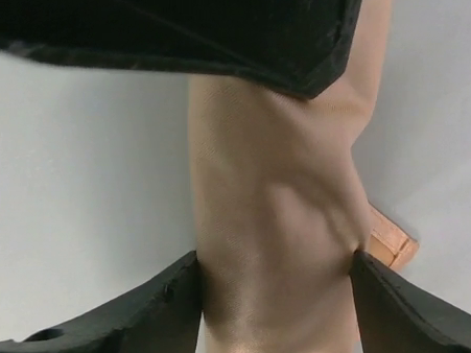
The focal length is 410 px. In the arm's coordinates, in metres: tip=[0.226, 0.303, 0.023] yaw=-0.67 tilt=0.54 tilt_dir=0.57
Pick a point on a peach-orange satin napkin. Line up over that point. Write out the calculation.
Peach-orange satin napkin: pixel (284, 215)
Spot straight below the gripper: (278, 257)
Gap right in the image ~ -0.001 m
Gap up in the image ~ 0.024 m
Image right, in the arm's axes = (cos(yaw), sin(yaw)) = (cos(-0.67), sin(-0.67)) = (0.784, -0.621)
Image up, in the arm's axes = (-sin(yaw), cos(yaw)) = (0.621, 0.784)
Move = gap right * image right + gap up * image up = -0.001 * (0.784, -0.621) + 0.024 * (0.621, 0.784) = (0.014, 0.019) m
New position = tip + move = (0.226, 0.303) + (0.014, 0.019) = (0.240, 0.322) m
Distance to move = sqrt(0.014**2 + 0.019**2) = 0.024 m
Lined up already (within 0.02 m)? 0.024 >= 0.02, so no
